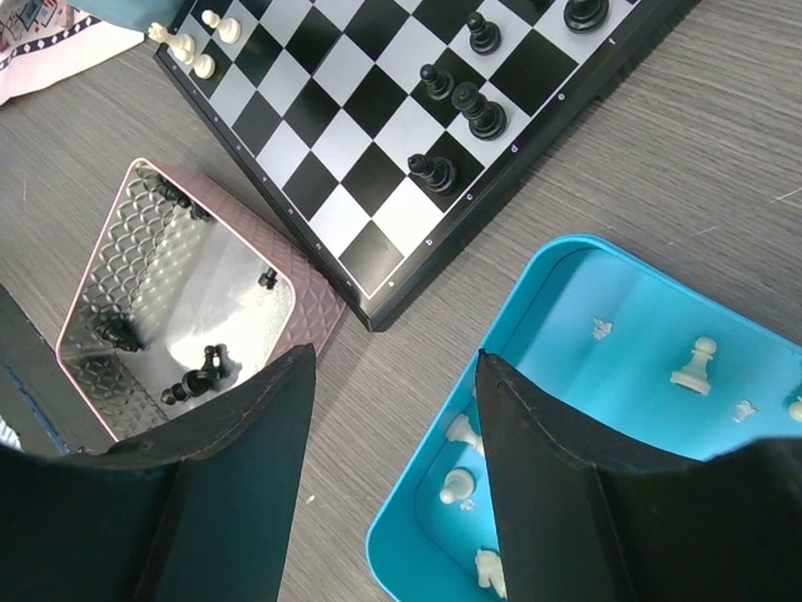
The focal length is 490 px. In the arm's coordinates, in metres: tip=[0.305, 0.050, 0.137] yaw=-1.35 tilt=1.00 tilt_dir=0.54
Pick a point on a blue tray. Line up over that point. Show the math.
Blue tray: at (597, 326)
Spot straight below the gripper: (499, 345)
Error right in the image ≈ 0.049 m
Error up in the image ≈ 0.011 m
Image right, in the arm's axes = (cos(yaw), sin(yaw)) = (cos(-1.35), sin(-1.35)) = (0.219, -0.976)
Image up, in the arm's axes = (-sin(yaw), cos(yaw)) = (0.976, 0.219)
Move = error right × image right + error up × image up = 0.049 × (0.219, -0.976) + 0.011 × (0.976, 0.219) = (0.021, -0.045) m
Target = tip + move = (0.305, 0.050) + (0.021, -0.045) = (0.326, 0.005) m
Length of the move = √(0.021² + (-0.045)²) = 0.050 m
Lined up to begin with (within 0.02 m)? 0.050 ≥ 0.02, so no
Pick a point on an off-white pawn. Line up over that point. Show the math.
Off-white pawn: at (692, 376)
Spot straight below the gripper: (499, 345)
Error right in the image ≈ 0.088 m
Error up in the image ≈ -0.011 m
Image right, in the arm's axes = (cos(yaw), sin(yaw)) = (cos(-1.35), sin(-1.35)) = (0.219, -0.976)
Image up, in the arm's axes = (-sin(yaw), cos(yaw)) = (0.976, 0.219)
Move = error right × image right + error up × image up = 0.088 × (0.219, -0.976) + (-0.011) × (0.976, 0.219) = (0.009, -0.088) m
Target = tip + move = (0.305, 0.050) + (0.009, -0.088) = (0.314, -0.038) m
Length of the move = √(0.009² + (-0.088)²) = 0.088 m
Lined up to begin with (within 0.02 m)? 0.088 ≥ 0.02, so no
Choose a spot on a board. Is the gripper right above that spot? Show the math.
Board: at (318, 103)
Spot straight below the gripper: (499, 345)
Error right in the image ≈ -0.106 m
Error up in the image ≈ 0.146 m
Image right, in the arm's axes = (cos(yaw), sin(yaw)) = (cos(-1.35), sin(-1.35)) = (0.219, -0.976)
Image up, in the arm's axes = (-sin(yaw), cos(yaw)) = (0.976, 0.219)
Move = error right × image right + error up × image up = -0.106 × (0.219, -0.976) + 0.146 × (0.976, 0.219) = (0.119, 0.135) m
Target = tip + move = (0.305, 0.050) + (0.119, 0.135) = (0.424, 0.185) m
Length of the move = √(0.119² + 0.135²) = 0.180 m
Lined up (within 0.02 m)? 0.180 ≥ 0.02, so no
